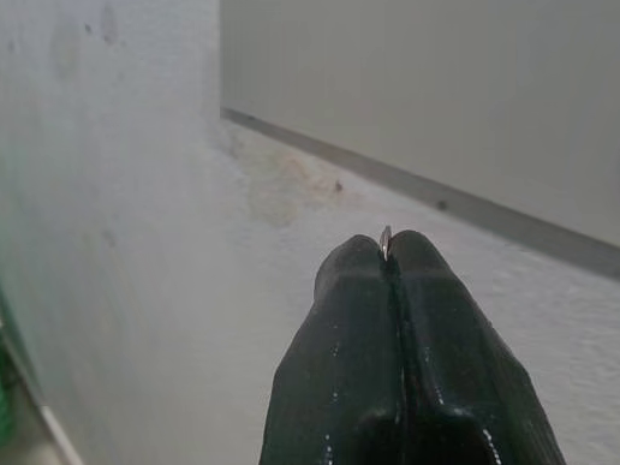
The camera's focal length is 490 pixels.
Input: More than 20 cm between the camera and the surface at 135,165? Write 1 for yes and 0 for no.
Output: 1
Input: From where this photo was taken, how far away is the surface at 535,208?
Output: 14.1 cm
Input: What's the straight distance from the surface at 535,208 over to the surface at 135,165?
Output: 30.0 cm
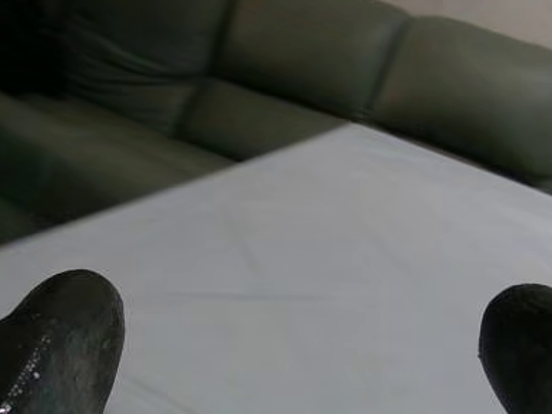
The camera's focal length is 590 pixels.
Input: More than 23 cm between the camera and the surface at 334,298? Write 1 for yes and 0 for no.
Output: 1
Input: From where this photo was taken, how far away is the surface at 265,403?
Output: 20.7 cm
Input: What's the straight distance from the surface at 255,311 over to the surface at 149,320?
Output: 5.4 cm
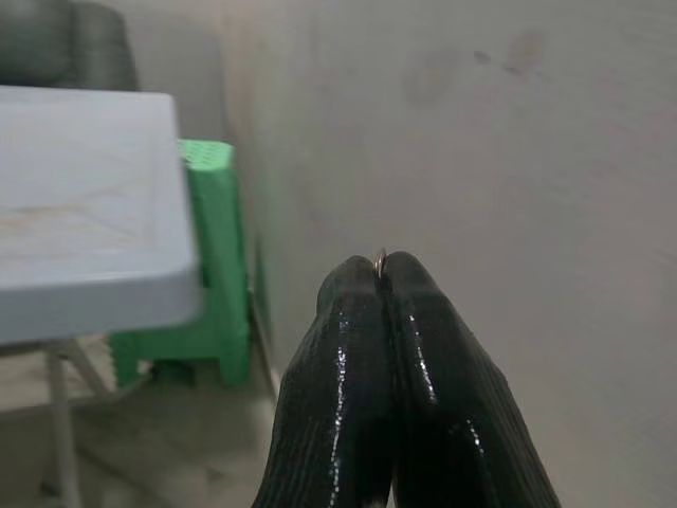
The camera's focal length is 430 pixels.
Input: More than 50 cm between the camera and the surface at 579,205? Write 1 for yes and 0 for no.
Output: 0
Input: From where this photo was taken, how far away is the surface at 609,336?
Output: 20.8 cm
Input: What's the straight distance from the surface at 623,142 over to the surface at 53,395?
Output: 83.9 cm
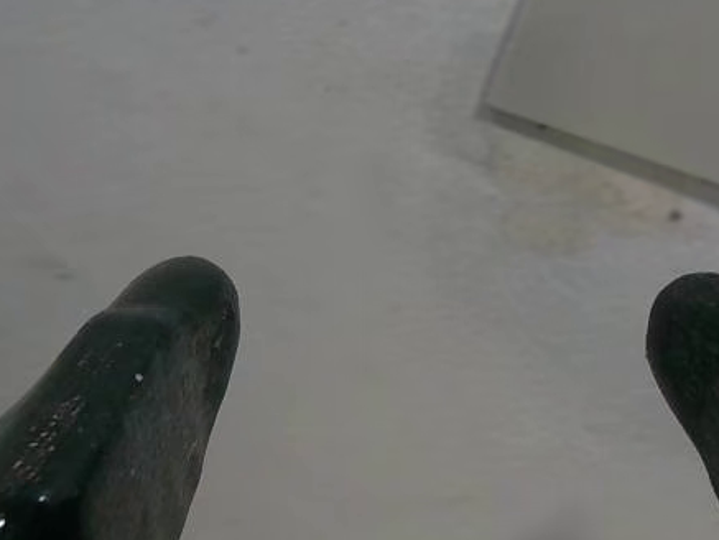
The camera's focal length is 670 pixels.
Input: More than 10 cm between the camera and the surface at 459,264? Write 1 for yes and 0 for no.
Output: 1
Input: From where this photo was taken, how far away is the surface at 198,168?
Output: 32.8 cm
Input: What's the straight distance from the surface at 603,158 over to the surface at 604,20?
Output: 5.5 cm
